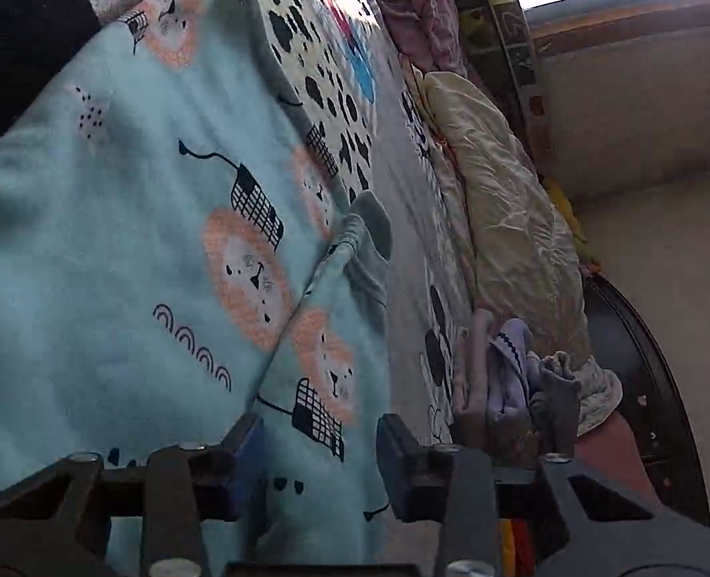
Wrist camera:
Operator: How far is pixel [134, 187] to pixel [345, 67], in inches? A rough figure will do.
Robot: 17 inches
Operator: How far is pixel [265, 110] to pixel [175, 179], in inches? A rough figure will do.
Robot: 4 inches
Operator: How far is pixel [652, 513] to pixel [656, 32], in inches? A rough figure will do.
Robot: 79 inches
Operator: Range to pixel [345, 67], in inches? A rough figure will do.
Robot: 20 inches
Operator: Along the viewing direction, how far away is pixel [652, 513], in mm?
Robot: 68 millimetres
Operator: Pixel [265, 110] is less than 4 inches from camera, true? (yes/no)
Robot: no
